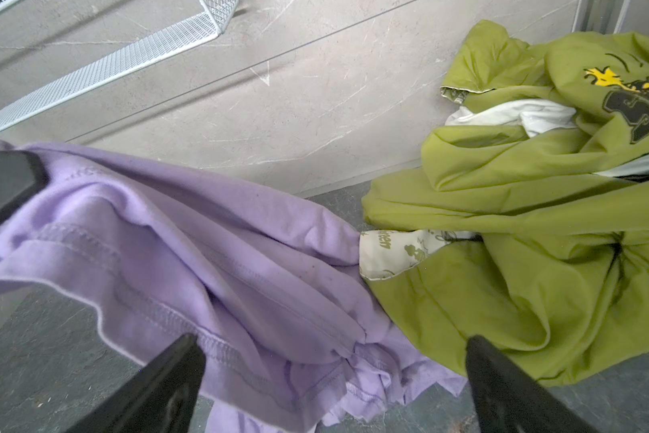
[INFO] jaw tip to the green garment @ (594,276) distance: 23.7 cm
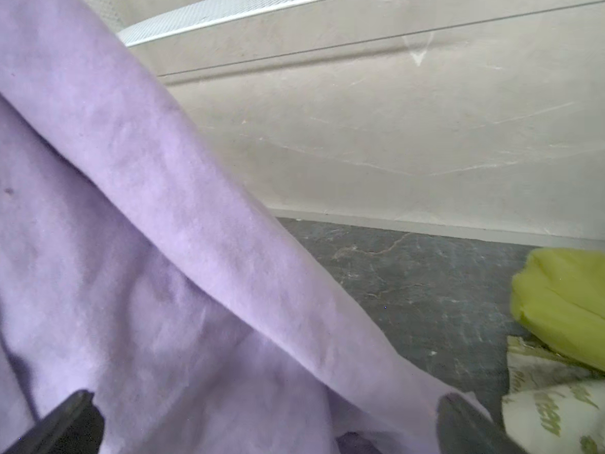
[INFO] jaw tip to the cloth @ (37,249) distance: 9.6 cm
